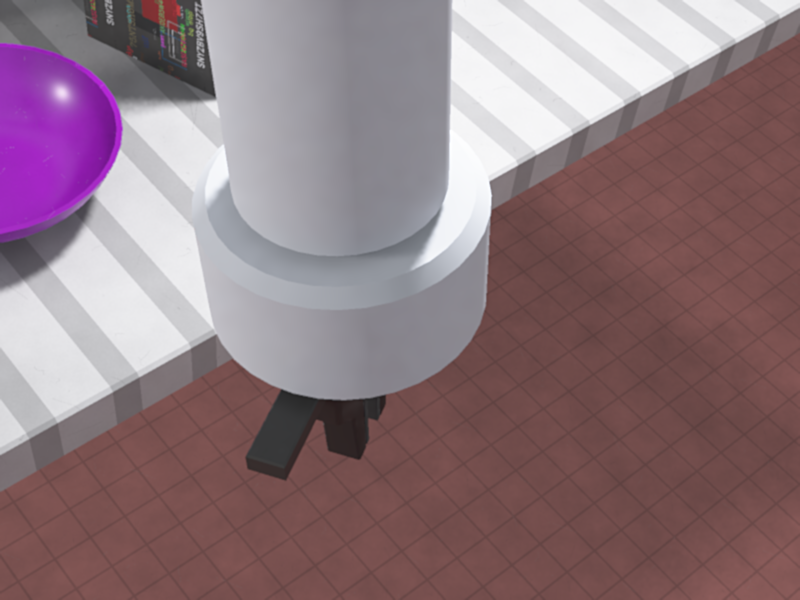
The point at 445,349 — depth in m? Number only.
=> 0.304
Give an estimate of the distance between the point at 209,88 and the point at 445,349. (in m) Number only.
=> 0.420
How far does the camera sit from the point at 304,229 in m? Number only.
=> 0.275
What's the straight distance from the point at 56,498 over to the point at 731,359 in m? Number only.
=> 0.849
